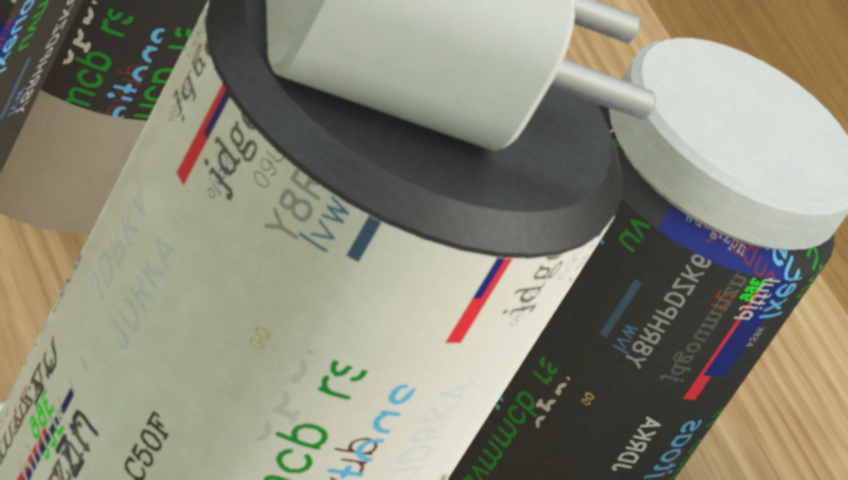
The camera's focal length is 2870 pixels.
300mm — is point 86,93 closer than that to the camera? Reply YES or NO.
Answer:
NO
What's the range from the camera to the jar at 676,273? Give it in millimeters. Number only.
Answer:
669
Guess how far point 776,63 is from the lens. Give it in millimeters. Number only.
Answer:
2809
